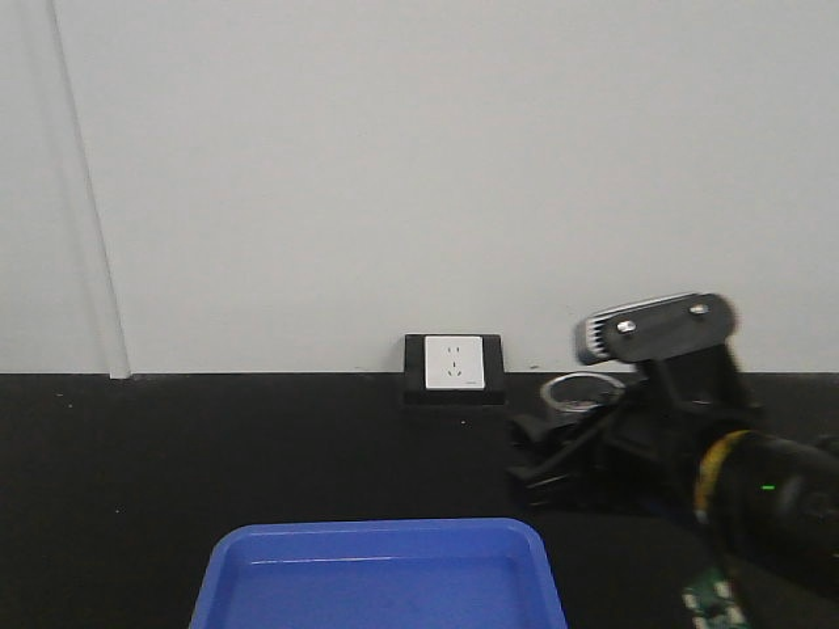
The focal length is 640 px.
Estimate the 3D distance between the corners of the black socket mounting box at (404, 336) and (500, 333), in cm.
14.5
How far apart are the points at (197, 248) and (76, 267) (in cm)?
18.3
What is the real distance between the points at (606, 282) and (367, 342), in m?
0.368
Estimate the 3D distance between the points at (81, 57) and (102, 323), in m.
0.374
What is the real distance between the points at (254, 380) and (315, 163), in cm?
35.2
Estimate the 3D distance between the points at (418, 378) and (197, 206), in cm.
39.4
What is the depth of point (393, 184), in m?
0.887
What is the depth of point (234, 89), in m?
0.834
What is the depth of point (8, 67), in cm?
80.8
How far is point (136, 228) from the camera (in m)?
0.914
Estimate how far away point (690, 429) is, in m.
0.312
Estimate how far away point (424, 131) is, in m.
0.857
